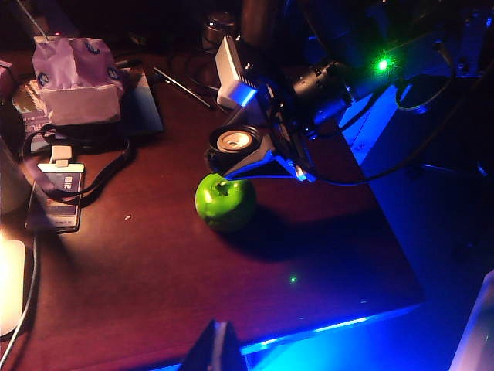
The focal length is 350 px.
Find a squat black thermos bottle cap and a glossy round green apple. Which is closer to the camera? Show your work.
Squat black thermos bottle cap: pixel (233, 141), depth ≈ 39.6 cm
Glossy round green apple: pixel (225, 201), depth ≈ 44.0 cm
Comparison: 39.6 < 44.0
Closer to the camera: squat black thermos bottle cap
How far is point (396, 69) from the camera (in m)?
0.319
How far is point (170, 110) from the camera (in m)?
0.607
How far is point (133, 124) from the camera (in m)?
0.565
